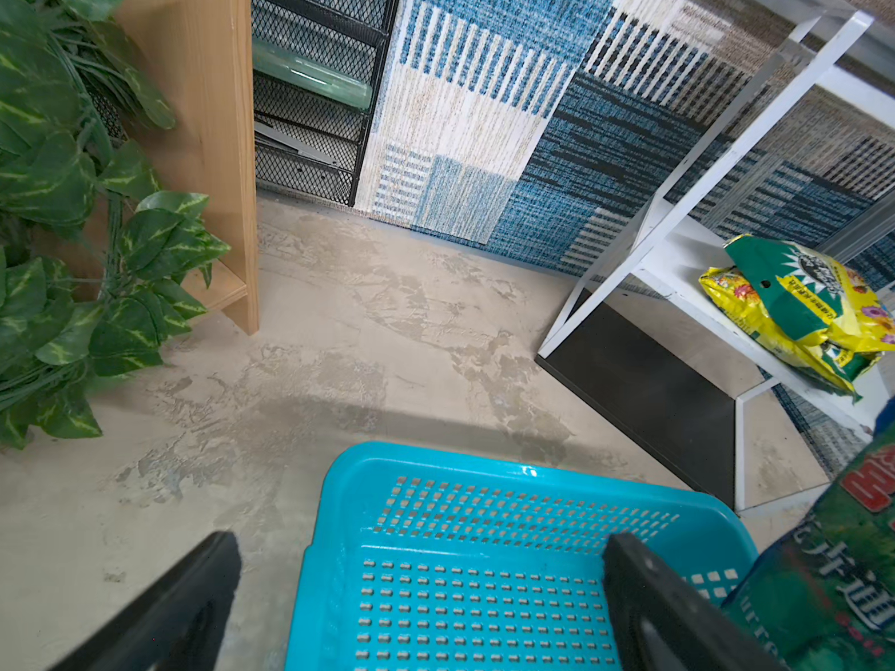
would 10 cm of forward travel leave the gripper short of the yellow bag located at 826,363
Yes
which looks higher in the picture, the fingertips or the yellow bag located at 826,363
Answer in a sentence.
The yellow bag located at 826,363 is higher in the picture.
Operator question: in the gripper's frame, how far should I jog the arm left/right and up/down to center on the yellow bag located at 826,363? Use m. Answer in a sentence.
Aligning the claw with the yellow bag located at 826,363 in the tool frame takes 0.341 m right and 0.081 m down.
